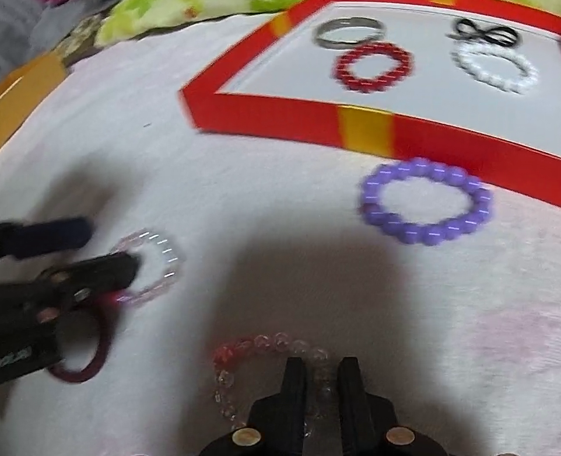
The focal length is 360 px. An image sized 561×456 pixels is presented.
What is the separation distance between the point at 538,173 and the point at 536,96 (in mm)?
107

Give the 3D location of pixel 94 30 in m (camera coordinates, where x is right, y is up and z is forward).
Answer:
(-0.347, 0.372, 0.524)

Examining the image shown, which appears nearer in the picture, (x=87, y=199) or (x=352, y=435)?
(x=352, y=435)

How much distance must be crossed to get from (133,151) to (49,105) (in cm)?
30.9

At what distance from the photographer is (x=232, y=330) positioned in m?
0.142

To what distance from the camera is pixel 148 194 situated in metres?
0.214

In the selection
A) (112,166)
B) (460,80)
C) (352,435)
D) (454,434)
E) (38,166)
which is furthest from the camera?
(38,166)

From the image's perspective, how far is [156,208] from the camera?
0.203 metres

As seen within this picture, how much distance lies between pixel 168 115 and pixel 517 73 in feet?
0.903

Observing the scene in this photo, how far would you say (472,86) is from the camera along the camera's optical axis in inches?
8.14

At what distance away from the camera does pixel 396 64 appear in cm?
23.7

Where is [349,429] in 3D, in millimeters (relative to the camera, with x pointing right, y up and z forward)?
(16, -49, 76)

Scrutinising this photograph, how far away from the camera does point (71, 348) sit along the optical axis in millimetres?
159

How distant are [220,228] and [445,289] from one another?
0.110 m

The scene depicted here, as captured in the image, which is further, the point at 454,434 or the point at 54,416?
the point at 54,416

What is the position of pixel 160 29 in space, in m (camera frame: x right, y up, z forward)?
(-0.196, 0.318, 0.486)

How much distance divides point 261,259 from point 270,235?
0.014m

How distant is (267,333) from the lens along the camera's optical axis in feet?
0.452

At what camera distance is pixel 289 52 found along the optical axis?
0.285m

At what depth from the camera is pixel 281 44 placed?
298mm

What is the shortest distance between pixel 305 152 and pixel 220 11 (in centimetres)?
35.8

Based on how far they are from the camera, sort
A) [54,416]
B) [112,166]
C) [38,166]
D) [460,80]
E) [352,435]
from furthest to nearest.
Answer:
[38,166], [112,166], [460,80], [54,416], [352,435]

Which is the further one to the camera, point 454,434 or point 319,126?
point 319,126
